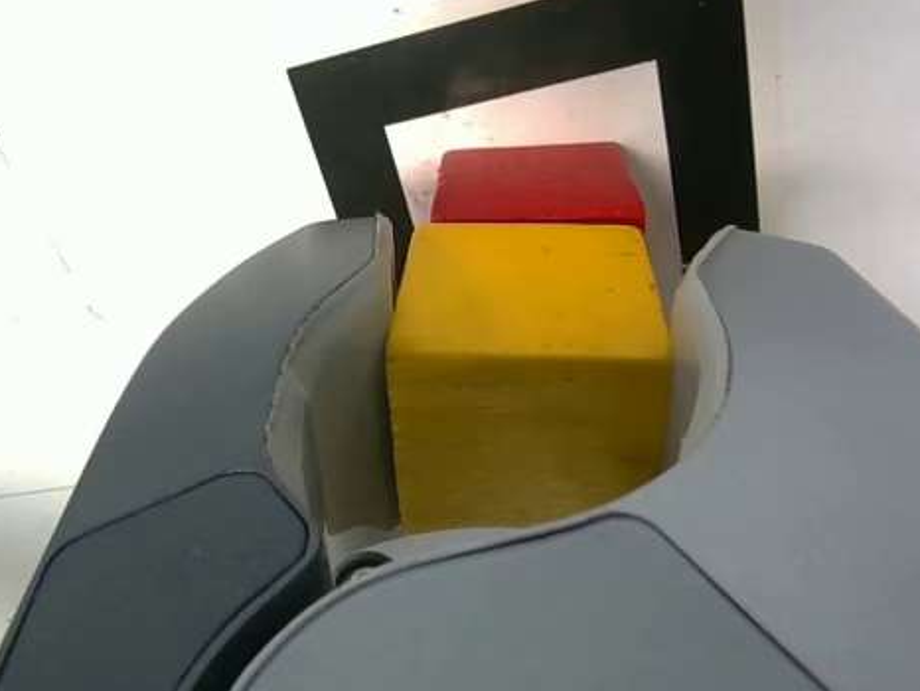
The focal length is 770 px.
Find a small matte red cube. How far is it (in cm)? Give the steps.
Position in the image: (537, 182)
Endpoints: (438, 179), (634, 186)
Apparent span = sqrt((634 - 438)**2 + (186 - 179)**2) = 196 px
True span ~ 3.9 cm
Depth = focal length * true span / apparent span = 770 * 3.9 / 196 = 15.3 cm
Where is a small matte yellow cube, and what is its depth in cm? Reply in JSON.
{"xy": [528, 354], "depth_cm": 10.7}
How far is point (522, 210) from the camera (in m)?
0.143
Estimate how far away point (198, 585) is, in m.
0.066
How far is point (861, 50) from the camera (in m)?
0.159
